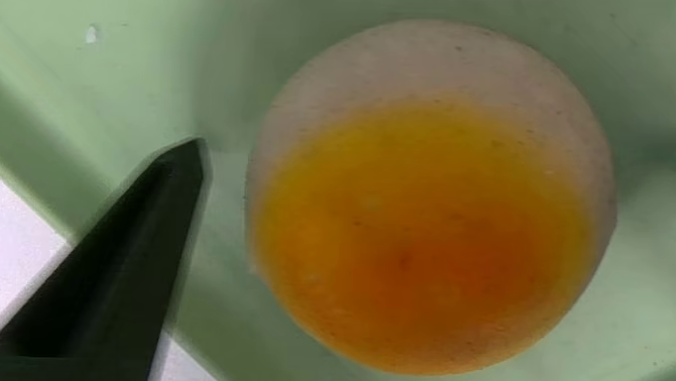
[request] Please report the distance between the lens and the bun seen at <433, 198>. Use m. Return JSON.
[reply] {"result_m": 0.094}
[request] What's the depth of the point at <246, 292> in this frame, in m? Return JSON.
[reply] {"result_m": 0.147}
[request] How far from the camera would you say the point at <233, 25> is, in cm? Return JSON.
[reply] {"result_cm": 12.1}
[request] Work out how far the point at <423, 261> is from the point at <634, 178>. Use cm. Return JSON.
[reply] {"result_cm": 5.2}
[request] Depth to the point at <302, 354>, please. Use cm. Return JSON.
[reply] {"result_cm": 15.2}
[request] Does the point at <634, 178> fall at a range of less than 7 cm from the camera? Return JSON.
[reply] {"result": false}
